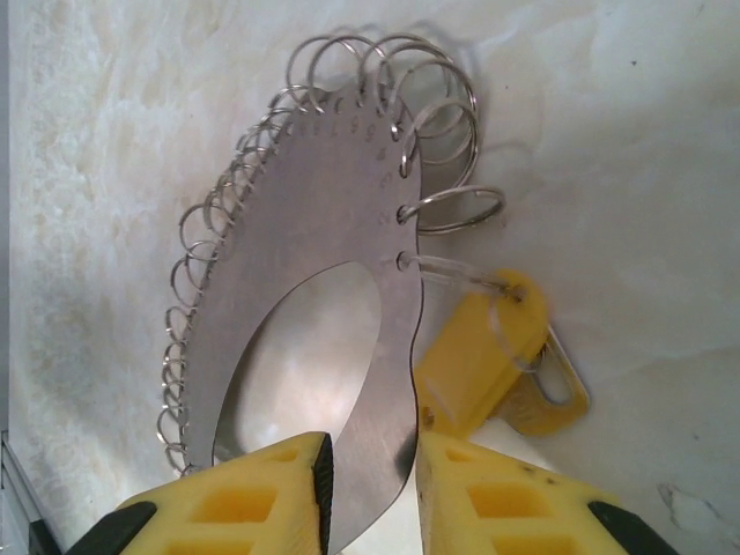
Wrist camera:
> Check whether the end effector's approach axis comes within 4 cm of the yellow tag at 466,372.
yes
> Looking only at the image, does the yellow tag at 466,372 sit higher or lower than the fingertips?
higher
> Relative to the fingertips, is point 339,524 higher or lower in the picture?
lower
